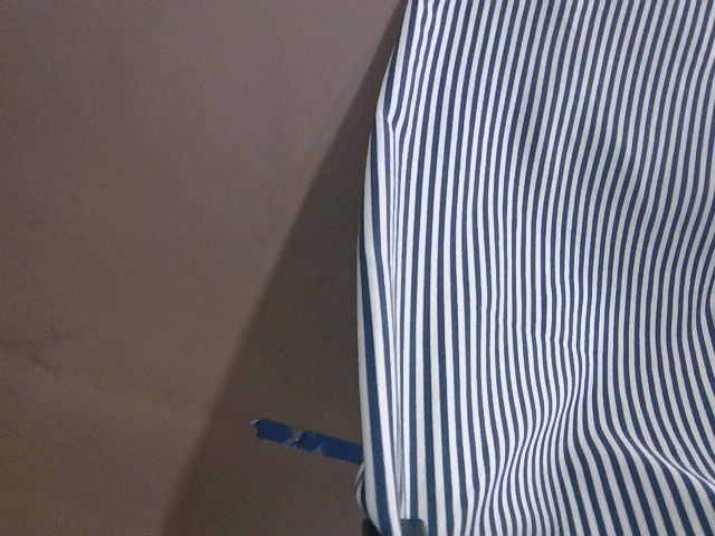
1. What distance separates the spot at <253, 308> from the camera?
10.4 in.
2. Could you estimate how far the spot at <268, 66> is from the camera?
10.4 in.
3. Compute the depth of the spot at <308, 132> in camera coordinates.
10.5 in.
